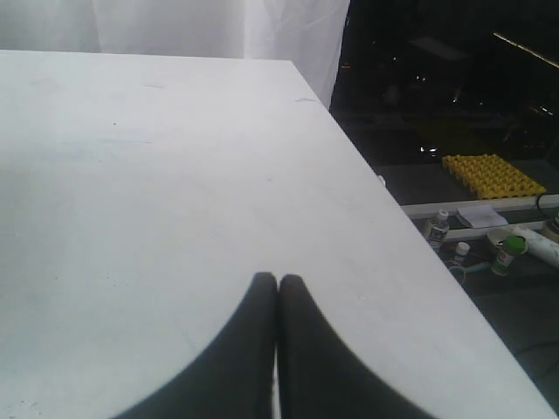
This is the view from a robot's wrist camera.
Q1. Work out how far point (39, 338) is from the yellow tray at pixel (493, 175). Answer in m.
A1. ~2.493 m

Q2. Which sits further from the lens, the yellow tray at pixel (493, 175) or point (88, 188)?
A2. the yellow tray at pixel (493, 175)

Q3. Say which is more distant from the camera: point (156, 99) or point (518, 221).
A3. point (518, 221)

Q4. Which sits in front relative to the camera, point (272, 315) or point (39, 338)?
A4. point (272, 315)

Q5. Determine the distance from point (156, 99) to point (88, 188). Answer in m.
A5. ~0.205 m

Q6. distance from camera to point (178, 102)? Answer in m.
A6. ~0.576 m

